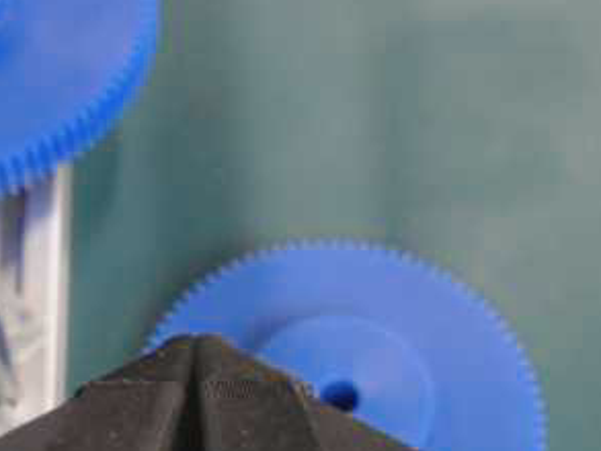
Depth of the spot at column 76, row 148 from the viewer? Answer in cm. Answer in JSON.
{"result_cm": 38.6}
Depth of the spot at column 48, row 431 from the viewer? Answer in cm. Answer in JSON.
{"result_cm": 12.1}
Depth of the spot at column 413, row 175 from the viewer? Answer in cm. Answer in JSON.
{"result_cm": 43.6}
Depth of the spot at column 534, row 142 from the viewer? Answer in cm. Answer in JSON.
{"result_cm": 44.7}
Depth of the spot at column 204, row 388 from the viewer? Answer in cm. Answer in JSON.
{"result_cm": 13.8}
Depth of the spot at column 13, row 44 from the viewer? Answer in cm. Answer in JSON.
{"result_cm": 39.4}
